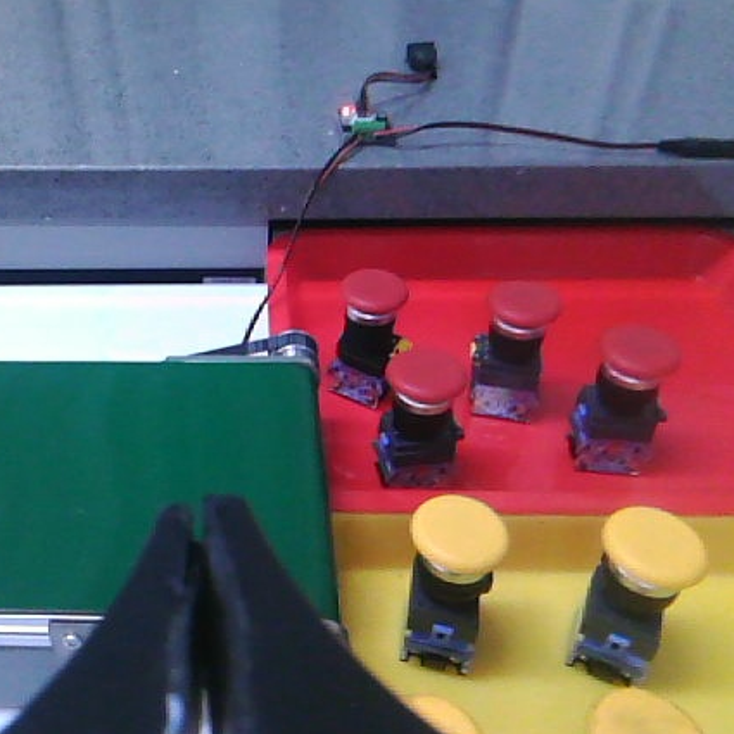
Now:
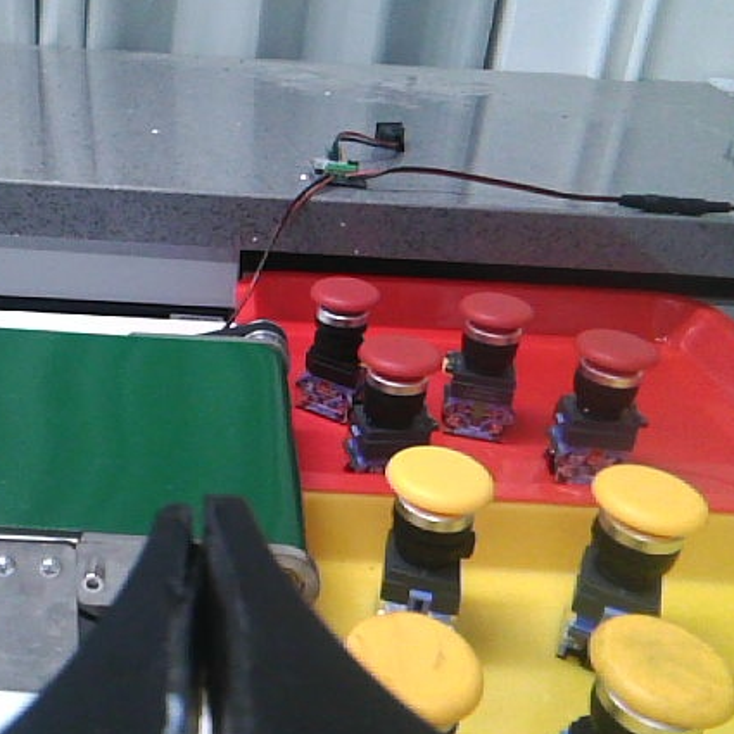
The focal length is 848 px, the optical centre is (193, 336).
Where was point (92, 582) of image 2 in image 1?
hidden
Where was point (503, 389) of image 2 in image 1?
[529, 377]
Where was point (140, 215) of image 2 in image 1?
[168, 191]
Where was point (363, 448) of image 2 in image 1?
[392, 457]
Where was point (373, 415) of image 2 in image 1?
[401, 428]
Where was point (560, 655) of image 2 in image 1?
[568, 663]
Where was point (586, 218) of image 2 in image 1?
[621, 168]
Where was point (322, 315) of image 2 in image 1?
[350, 312]
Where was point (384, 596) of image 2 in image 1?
[410, 625]
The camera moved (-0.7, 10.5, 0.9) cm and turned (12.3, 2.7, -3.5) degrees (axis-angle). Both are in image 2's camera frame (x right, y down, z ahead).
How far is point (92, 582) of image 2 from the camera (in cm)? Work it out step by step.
In image 1: hidden, so can't triangulate
Depth ≈ 28.7 cm
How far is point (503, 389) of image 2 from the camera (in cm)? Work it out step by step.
In image 1: (529, 377)
Lens distortion: small
With the camera's turn undone = (529, 377) rotated by (-12.3, -2.7, 3.5) degrees = (486, 582)
Shift in y = 582 - 389 = 193 px
Pixels from centre = 582 - 336 = 246 px
Depth = (focal length * move down - pixels from centre * move ahead) / shift = (848 * 10.5 - 246 * 0.9) / 193 = (8904 - 221.4) / 193 = 8682.6 / 193 = 45.0 cm
